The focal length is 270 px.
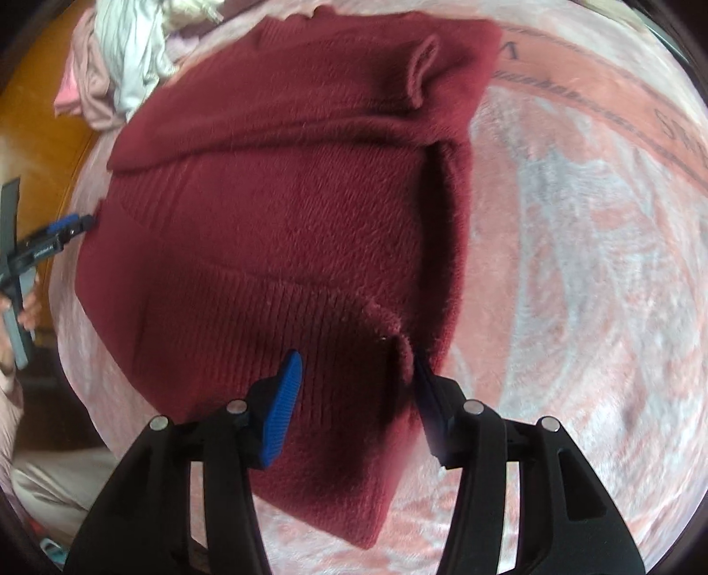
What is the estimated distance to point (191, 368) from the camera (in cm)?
15.9

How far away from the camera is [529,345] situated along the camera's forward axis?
11.7 cm

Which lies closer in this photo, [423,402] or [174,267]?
[423,402]

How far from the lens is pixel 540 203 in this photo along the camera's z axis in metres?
0.123

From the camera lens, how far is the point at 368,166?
0.151 meters

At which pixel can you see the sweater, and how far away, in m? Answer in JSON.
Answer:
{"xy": [288, 212], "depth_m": 0.164}

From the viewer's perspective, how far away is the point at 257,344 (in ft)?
0.487

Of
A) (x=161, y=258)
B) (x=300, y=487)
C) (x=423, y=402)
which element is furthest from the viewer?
(x=161, y=258)

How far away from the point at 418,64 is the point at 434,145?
0.062 meters

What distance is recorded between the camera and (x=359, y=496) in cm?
11.2

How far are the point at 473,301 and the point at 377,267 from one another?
0.175 ft

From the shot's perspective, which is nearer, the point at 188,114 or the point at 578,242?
the point at 578,242

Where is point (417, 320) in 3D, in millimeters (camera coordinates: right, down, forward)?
(30, 14, 129)

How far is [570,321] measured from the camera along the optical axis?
0.111 meters

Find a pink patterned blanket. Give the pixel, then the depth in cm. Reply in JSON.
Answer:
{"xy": [575, 265], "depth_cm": 11.3}

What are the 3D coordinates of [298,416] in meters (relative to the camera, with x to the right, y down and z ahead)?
(-0.030, 0.067, 0.132)

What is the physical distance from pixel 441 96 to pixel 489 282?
0.113m

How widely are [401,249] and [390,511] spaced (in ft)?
0.515

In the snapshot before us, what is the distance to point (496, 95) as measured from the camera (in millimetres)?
135
